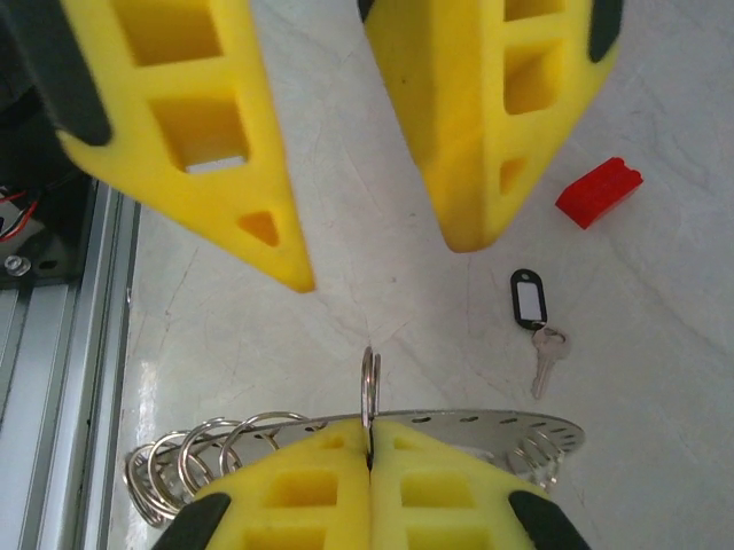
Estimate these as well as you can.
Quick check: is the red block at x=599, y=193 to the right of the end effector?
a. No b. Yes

b

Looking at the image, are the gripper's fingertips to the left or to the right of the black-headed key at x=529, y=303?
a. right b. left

b

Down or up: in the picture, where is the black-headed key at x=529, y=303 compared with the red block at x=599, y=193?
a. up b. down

b

